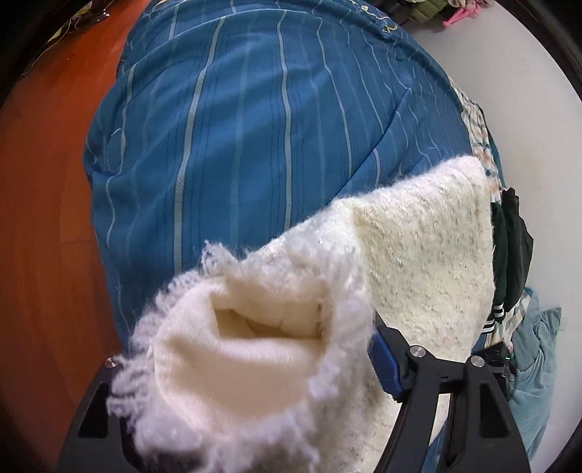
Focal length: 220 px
<question>Is the surface at (466,123) more than 500 mm from where the picture was taken?</question>
<answer>no</answer>
